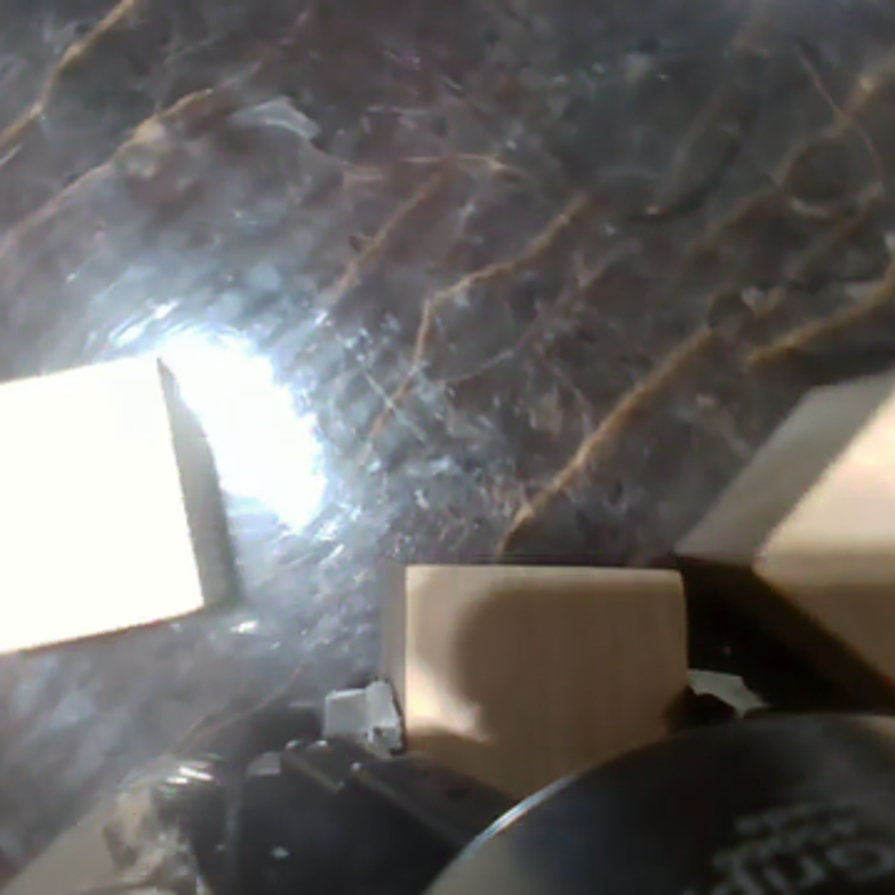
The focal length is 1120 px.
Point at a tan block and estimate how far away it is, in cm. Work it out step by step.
Position in the image: (36, 458)
Edges: (23, 382), (72, 638)
Span in pixels = √((72 − 23)² + (638 − 382)²) = 261 px
Real span ≈ 4.8 cm
Depth = focal length × real span / span in pixels = 1120 × 4.8 / 261 = 20.6 cm
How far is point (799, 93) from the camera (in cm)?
25.8
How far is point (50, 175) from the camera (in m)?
0.257
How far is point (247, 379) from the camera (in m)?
0.255
